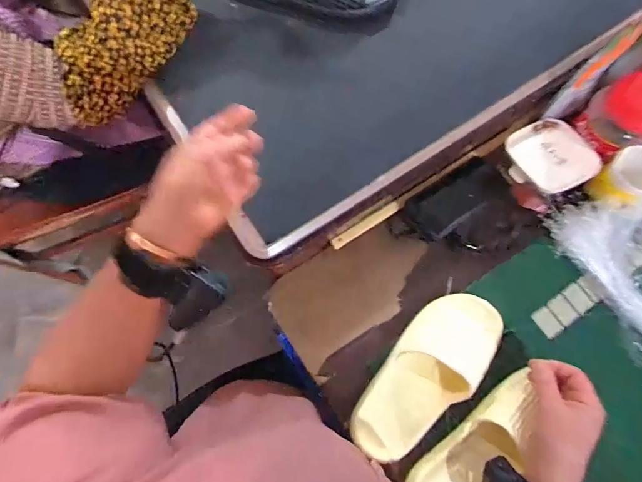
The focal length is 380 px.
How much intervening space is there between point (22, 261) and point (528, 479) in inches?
40.71

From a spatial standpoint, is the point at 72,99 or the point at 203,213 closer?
the point at 203,213

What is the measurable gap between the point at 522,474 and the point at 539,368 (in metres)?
0.12

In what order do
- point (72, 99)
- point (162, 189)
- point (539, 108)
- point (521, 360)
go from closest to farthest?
point (162, 189), point (72, 99), point (521, 360), point (539, 108)

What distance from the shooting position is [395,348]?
50.6cm

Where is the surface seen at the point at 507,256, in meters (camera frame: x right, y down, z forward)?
(0.273, 0.023, 0.560)

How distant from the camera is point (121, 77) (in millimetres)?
470

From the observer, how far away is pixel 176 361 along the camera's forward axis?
118.6 cm

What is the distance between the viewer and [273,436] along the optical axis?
15.56 inches

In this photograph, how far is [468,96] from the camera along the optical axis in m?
0.62

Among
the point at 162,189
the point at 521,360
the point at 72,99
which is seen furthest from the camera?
the point at 521,360

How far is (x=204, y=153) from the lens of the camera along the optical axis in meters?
0.34

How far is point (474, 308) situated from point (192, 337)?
94.4 centimetres

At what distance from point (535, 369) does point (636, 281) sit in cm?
23.0

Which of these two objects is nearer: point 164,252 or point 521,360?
point 164,252

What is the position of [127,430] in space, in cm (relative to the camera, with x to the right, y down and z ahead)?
(-16.6, 16.2, 32.7)

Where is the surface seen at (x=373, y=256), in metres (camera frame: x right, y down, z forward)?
(0.076, 0.023, 0.552)

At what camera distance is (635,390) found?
545 millimetres

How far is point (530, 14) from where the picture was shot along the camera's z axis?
668 millimetres

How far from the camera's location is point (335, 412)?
498 mm

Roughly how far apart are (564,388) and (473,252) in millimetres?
211

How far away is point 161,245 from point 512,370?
18.46 inches

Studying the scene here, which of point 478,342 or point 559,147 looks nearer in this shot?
point 478,342
